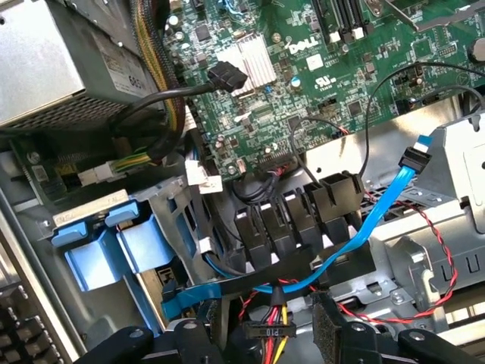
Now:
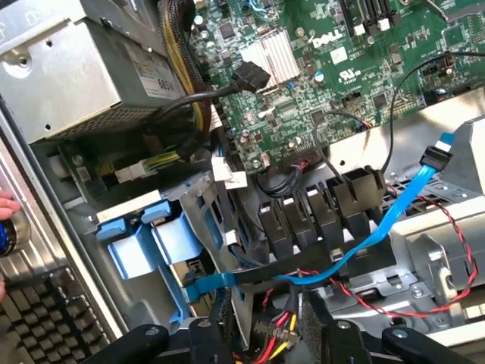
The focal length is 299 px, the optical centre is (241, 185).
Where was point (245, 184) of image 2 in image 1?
[220, 189]
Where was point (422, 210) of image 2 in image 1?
[400, 215]
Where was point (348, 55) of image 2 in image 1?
[324, 62]
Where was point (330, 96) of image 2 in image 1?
[307, 102]
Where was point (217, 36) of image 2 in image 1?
[192, 38]
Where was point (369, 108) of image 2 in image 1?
[345, 115]
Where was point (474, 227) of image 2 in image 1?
[450, 230]
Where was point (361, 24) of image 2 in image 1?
[336, 32]
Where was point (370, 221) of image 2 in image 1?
[350, 227]
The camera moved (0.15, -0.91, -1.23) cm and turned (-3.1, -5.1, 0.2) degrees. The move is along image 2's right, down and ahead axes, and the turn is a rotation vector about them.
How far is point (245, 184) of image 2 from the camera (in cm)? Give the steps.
In image 1: (220, 189)
Lens distortion: small
Corrected for the turn = (220, 189) rotated by (3.1, 5.1, -0.2) degrees = (247, 173)
Shift in y = 173 - 184 = -11 px
Pixels from centre = 173 - 185 = -12 px
Depth = (focal length · move down - pixels from centre · move ahead) / shift = (299 · (-0.91) - (-12) · (-1.23)) / (-11) = (-272.09 - 14.76) / (-11) = -286.85 / (-11) = 26.1 cm
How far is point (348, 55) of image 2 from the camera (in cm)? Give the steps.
In image 1: (324, 62)
Lens distortion: small
Corrected for the turn = (324, 62) rotated by (3.1, 5.1, -0.2) degrees = (355, 38)
Shift in y = 38 - 55 = -17 px
Pixels from centre = 38 - 185 = -147 px
Depth = (focal length · move down - pixels from centre · move ahead) / shift = (299 · (-0.91) - (-147) · (-1.23)) / (-17) = (-272.09 - 180.81) / (-17) = -452.9 / (-17) = 26.6 cm
